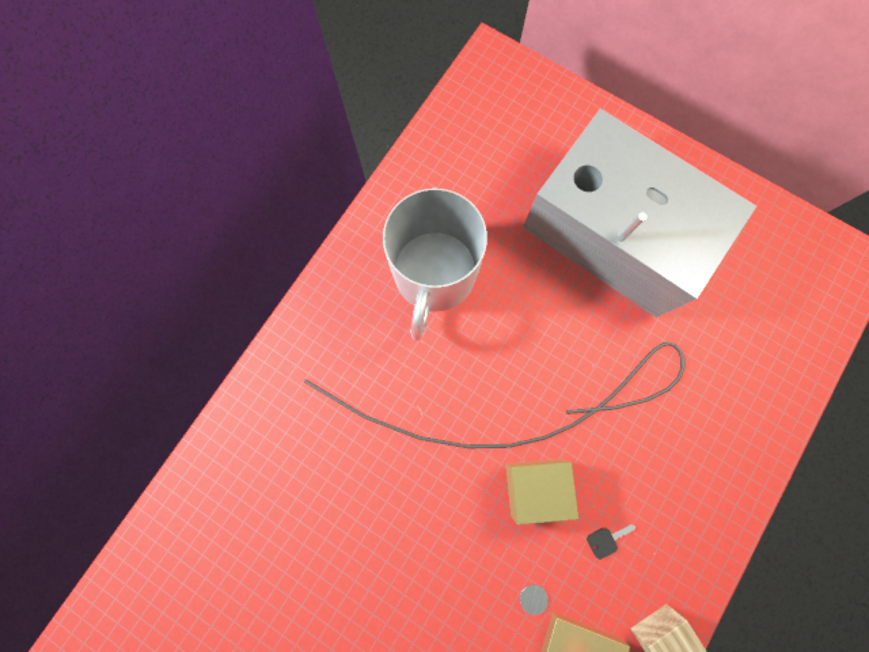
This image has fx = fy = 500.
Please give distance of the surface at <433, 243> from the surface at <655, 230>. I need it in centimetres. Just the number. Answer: 20.7
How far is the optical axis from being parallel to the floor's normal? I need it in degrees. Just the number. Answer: 11
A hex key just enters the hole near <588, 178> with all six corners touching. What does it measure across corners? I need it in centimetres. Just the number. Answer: 2.6
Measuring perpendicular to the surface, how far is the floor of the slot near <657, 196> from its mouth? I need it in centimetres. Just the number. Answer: 0.3
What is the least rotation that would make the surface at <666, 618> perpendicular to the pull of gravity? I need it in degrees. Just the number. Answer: 90
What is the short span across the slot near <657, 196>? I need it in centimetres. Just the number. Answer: 1.1
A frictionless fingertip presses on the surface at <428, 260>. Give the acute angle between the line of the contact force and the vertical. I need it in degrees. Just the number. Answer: 0
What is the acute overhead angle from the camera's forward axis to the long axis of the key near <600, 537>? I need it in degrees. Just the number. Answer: 66
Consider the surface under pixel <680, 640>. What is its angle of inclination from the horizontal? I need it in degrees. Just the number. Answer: 0
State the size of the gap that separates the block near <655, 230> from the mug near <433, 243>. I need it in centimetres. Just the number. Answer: 5.9
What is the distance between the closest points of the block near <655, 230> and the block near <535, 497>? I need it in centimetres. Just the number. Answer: 17.0
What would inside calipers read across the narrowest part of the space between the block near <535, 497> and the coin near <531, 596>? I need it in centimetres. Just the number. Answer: 6.0
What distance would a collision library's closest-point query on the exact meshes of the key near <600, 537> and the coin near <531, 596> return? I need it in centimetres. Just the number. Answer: 5.5
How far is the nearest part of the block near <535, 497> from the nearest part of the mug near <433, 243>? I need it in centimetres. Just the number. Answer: 13.7
